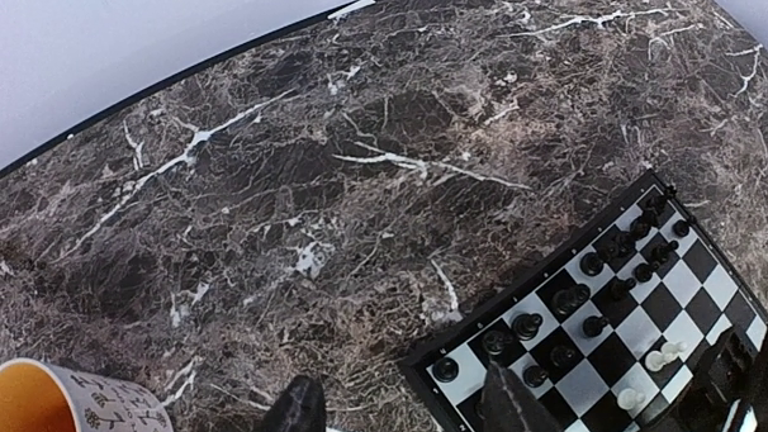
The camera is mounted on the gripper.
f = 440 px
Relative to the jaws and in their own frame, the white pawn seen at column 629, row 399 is 6.4 inches to the right, 6.6 inches down and 3.7 inches forward.
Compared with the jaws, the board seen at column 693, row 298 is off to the right.
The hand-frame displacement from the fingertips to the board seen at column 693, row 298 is 9.6 inches to the right, 5.2 inches down and 6.1 inches forward.
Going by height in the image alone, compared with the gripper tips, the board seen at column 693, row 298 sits higher.
